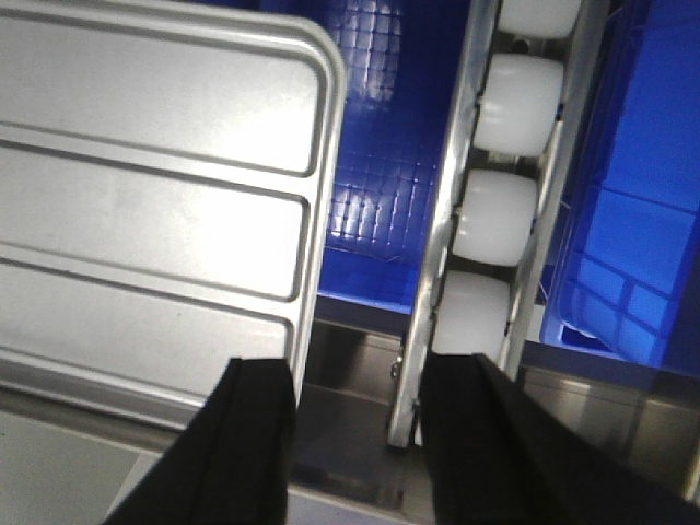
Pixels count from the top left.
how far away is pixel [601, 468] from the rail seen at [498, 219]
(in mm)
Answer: Roughly 106 millimetres.
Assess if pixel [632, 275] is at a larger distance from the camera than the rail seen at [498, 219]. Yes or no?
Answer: Yes.
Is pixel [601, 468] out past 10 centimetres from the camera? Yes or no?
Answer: No.
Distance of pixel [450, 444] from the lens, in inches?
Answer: Roughly 3.4 inches.
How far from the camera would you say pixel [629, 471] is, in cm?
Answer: Roughly 7.2 centimetres.
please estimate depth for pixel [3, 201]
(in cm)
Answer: Roughly 19.6 centimetres.
